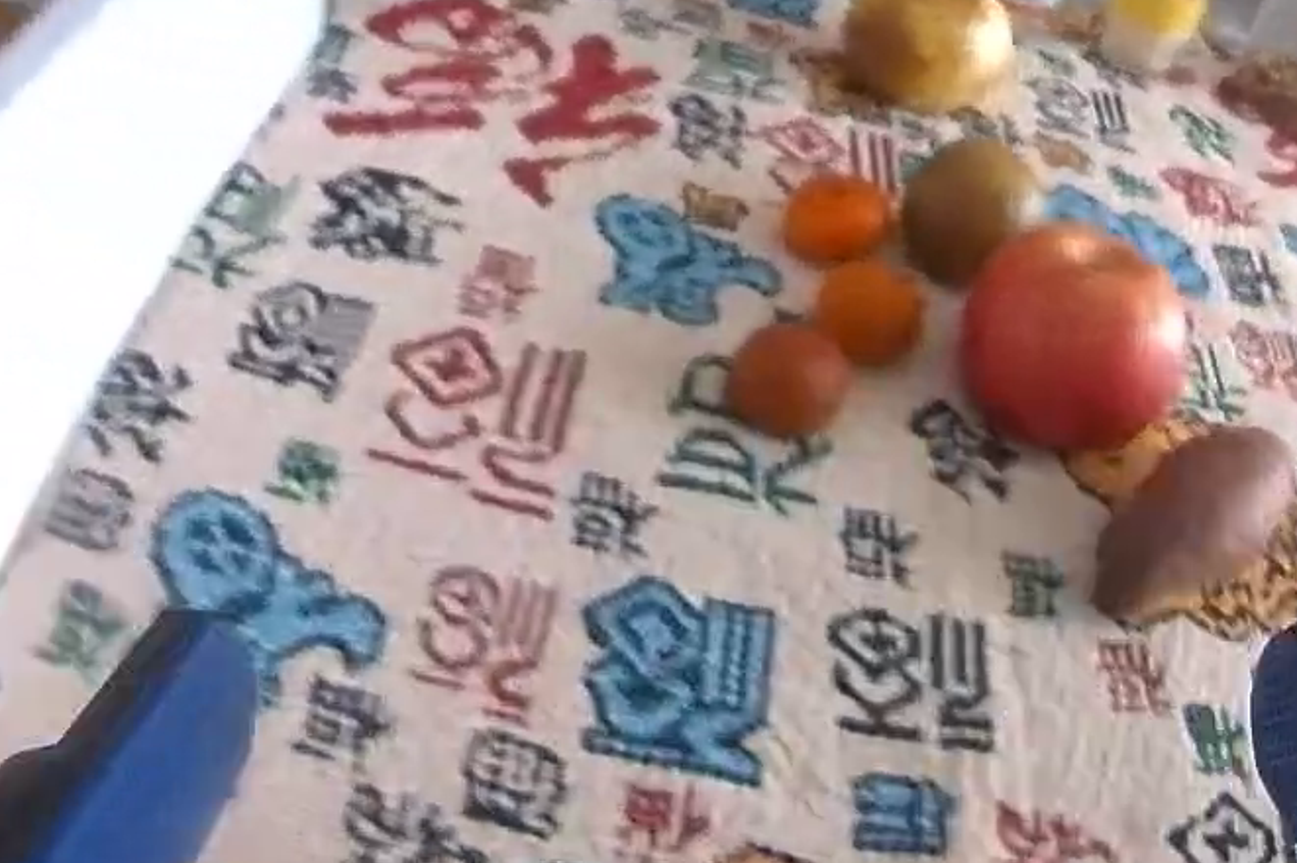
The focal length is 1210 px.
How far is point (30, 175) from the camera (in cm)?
23.2
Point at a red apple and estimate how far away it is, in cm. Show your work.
Position in the image: (1072, 346)
Endpoints: (962, 338), (1188, 338)
Span in pixels = 1188 - 962 = 226 px
True span ≈ 6.4 cm
Distance from the camera = focal length × true span / span in pixels = 1210 × 6.4 / 226 = 34.3 cm
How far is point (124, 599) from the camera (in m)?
0.241
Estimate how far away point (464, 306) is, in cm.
34.3
